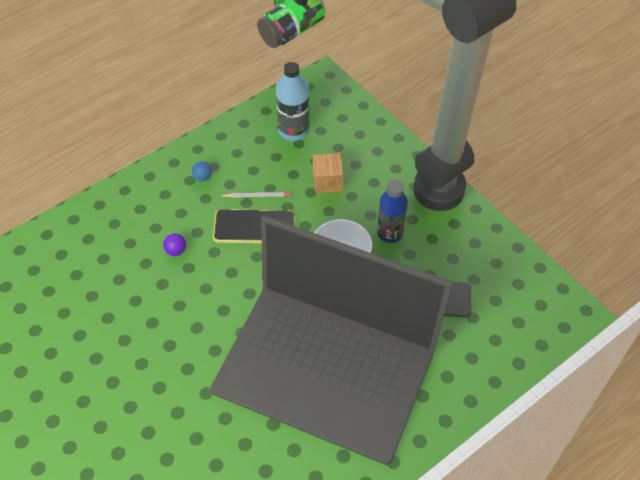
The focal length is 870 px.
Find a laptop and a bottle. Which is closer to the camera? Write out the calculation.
Laptop: at (335, 341), depth ≈ 151.4 cm
Bottle: at (292, 103), depth ≈ 169.4 cm
Compare the depths: 151.4 < 169.4
Closer to the camera: laptop
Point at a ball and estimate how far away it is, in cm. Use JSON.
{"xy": [174, 244], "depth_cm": 159.4}
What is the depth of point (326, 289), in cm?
149.1
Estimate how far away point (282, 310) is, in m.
1.547
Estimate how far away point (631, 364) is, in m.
2.516
